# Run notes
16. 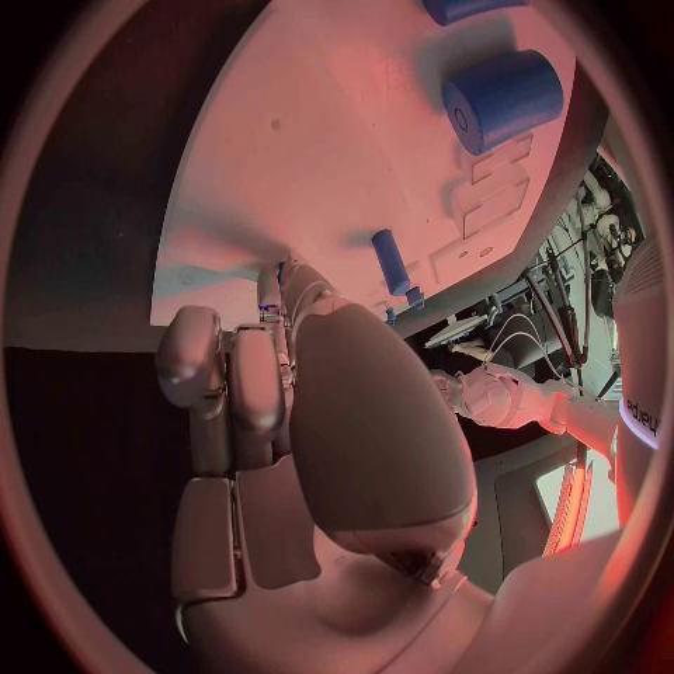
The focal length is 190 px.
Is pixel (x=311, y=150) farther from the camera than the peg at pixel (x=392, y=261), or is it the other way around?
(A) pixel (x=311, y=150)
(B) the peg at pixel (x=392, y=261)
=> B
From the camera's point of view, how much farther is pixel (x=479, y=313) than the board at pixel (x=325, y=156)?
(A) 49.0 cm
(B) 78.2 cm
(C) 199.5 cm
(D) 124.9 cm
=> D
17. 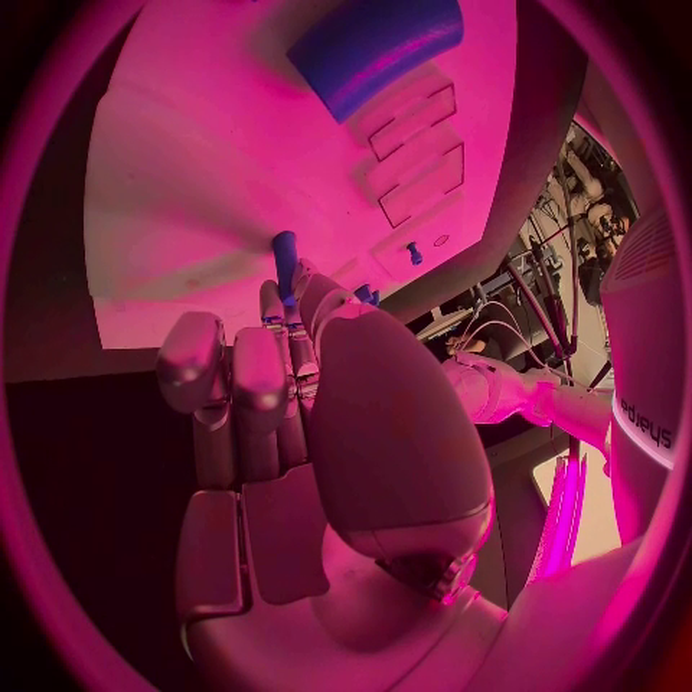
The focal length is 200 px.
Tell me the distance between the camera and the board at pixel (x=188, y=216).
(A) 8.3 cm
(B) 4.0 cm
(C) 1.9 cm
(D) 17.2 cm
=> A
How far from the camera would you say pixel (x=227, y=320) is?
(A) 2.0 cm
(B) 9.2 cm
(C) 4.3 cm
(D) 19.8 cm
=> D
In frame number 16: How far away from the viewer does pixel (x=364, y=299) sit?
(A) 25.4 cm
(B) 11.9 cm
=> A
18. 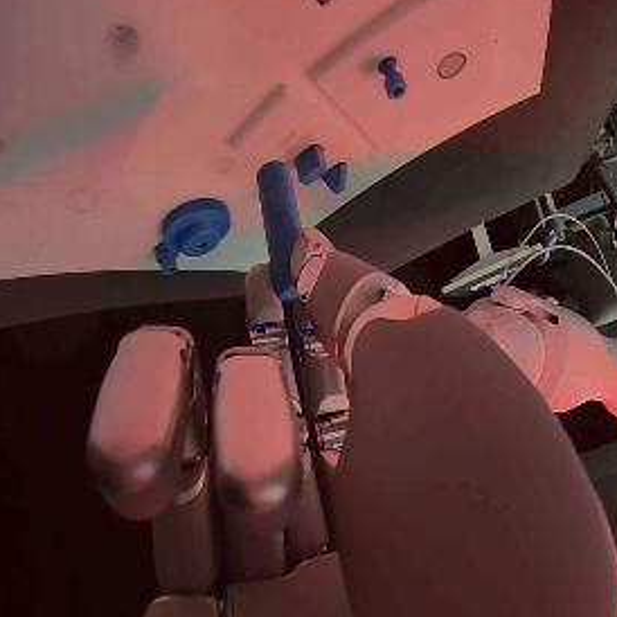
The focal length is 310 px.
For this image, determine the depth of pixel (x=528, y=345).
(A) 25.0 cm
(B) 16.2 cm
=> A
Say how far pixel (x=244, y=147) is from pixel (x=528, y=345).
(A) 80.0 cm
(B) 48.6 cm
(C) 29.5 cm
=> C
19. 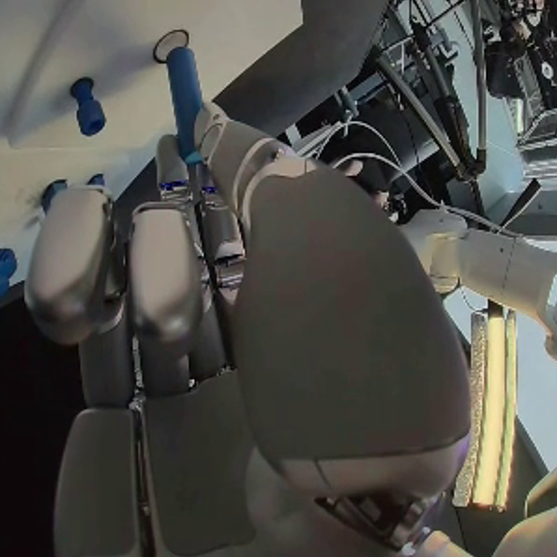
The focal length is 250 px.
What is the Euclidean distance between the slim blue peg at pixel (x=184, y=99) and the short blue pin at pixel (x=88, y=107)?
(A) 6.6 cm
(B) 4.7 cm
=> B
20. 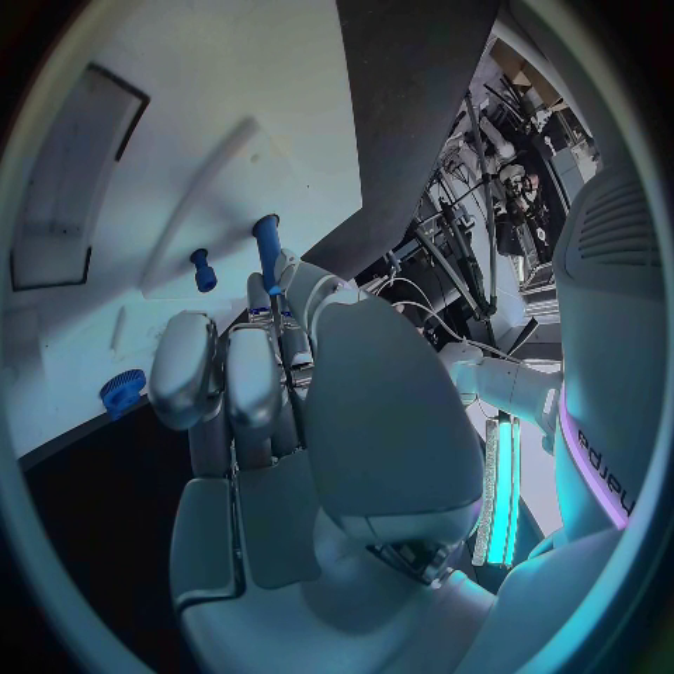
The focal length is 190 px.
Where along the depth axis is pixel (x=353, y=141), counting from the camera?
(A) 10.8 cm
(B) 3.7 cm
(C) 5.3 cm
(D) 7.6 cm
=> A
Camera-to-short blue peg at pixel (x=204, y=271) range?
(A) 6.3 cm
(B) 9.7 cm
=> B
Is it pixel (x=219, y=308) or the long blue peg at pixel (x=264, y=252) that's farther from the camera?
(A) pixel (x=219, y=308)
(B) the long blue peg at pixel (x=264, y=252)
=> A
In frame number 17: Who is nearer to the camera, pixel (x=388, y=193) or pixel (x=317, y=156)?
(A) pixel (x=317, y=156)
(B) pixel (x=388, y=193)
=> A
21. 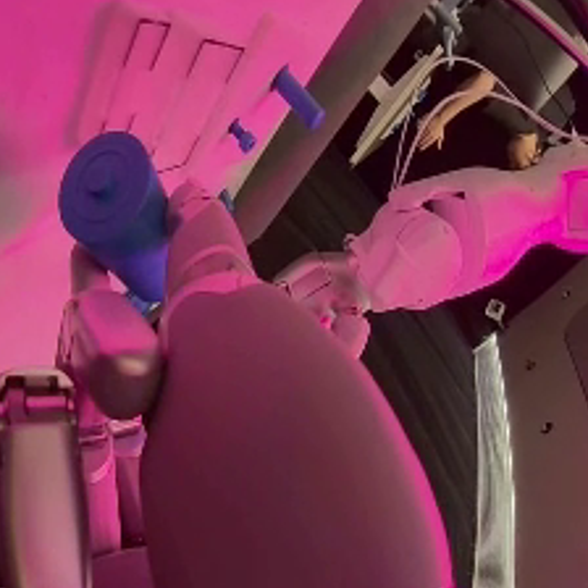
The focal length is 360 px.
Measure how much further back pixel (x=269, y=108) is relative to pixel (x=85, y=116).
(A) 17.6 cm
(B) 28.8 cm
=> A
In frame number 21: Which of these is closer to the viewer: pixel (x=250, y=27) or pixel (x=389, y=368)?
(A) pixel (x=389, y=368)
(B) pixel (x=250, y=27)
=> B
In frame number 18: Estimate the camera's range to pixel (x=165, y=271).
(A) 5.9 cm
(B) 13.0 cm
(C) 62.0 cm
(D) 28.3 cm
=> D
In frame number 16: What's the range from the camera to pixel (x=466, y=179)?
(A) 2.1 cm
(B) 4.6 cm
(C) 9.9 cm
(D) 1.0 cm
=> C
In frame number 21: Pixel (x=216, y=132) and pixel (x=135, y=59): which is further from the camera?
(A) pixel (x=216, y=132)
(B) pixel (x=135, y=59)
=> A
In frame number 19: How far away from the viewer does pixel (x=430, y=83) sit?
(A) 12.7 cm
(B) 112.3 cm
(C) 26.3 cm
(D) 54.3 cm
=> D
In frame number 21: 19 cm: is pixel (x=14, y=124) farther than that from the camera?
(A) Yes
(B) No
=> B
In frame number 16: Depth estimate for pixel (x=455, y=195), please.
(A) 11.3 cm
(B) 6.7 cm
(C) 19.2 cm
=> A
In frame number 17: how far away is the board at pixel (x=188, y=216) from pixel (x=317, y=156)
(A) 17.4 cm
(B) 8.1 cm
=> B
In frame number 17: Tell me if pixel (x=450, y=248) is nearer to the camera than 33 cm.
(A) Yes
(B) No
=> A
